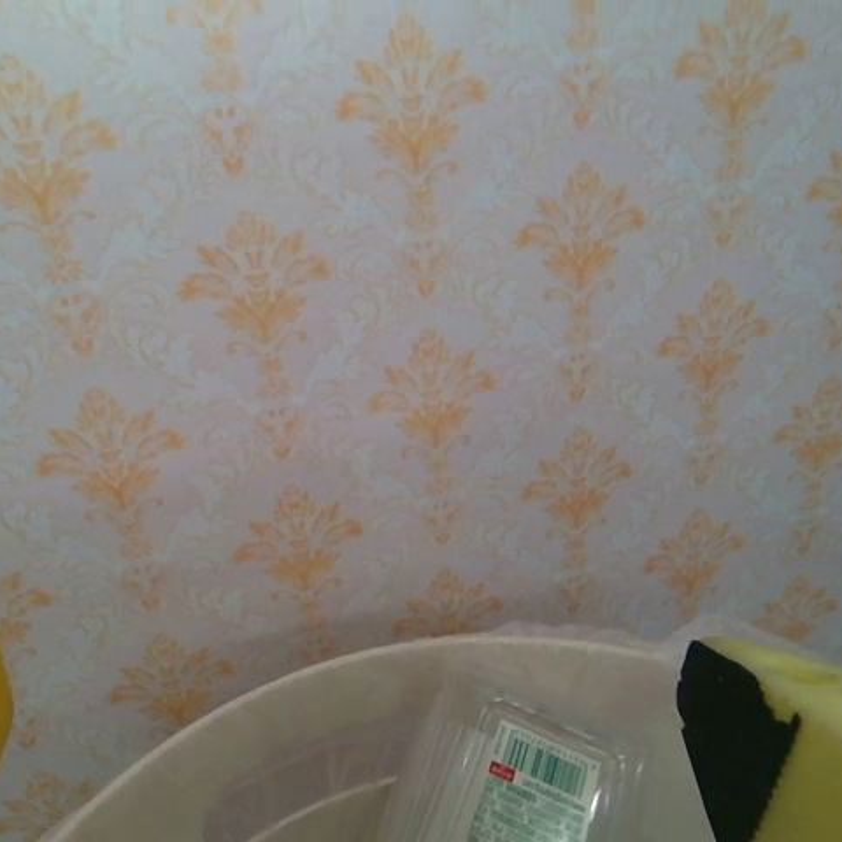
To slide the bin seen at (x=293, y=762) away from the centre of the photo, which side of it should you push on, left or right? right
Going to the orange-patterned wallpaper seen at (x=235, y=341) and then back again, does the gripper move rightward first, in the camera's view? no
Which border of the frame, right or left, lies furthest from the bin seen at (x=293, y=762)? right
